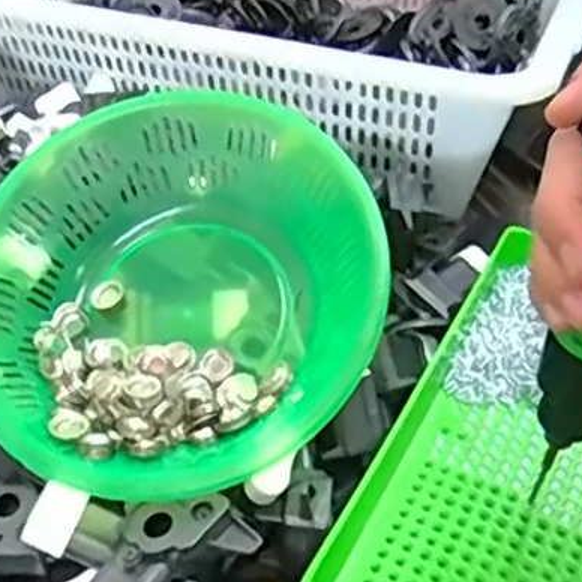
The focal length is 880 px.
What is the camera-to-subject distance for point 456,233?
1.593 ft

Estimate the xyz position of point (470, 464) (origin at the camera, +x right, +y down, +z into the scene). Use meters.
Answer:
(0.074, 0.072, 0.375)

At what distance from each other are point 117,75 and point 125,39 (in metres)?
0.03

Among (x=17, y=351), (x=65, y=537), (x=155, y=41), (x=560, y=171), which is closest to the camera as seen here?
(x=560, y=171)

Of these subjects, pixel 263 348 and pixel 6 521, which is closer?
pixel 6 521

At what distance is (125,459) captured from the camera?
30.8cm

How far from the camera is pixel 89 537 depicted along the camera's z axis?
0.991ft

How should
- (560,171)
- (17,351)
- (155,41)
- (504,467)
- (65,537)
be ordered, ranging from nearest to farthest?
(560,171)
(65,537)
(17,351)
(504,467)
(155,41)

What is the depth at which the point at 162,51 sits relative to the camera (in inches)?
18.87

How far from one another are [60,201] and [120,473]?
0.12 m

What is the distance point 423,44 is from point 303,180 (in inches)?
12.18

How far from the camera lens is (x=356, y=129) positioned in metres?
0.47

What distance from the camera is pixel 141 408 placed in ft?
1.09

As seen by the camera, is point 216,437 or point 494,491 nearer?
point 216,437

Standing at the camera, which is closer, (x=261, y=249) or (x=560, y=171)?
(x=560, y=171)

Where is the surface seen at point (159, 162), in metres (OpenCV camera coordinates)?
(-0.056, -0.055, 0.370)

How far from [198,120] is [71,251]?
3.05 inches

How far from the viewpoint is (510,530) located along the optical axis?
35.0cm

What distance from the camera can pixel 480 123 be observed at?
0.44 metres

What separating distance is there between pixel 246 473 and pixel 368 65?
225 mm

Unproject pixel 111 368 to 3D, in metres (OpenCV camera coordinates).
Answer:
(-0.071, 0.031, 0.347)

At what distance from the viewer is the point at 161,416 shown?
333mm

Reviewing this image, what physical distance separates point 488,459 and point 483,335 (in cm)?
6.7
